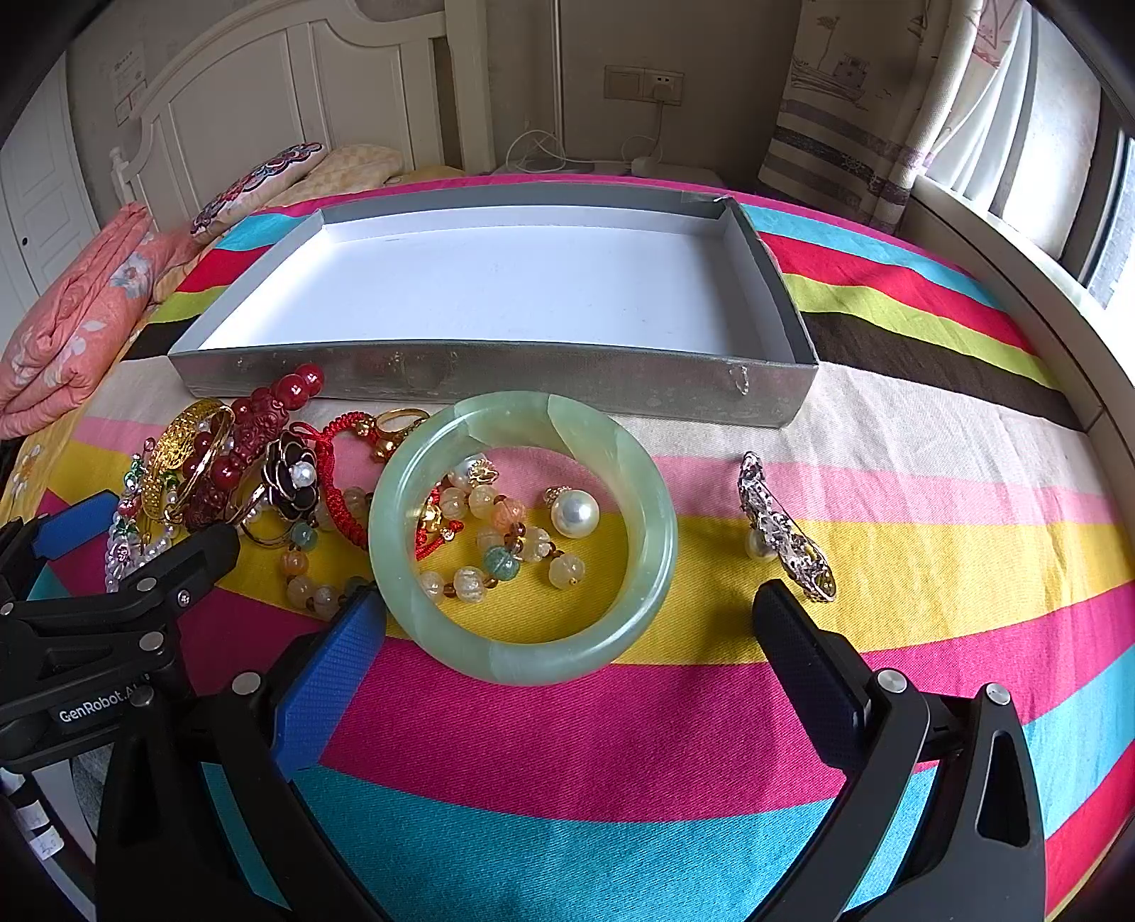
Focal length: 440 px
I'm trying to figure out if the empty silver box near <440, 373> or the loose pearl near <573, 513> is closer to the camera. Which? the loose pearl
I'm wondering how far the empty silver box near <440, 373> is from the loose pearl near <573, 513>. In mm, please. 69 millimetres
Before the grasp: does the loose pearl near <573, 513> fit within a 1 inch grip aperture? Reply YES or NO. YES
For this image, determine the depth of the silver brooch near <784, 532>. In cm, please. 11.1 centimetres
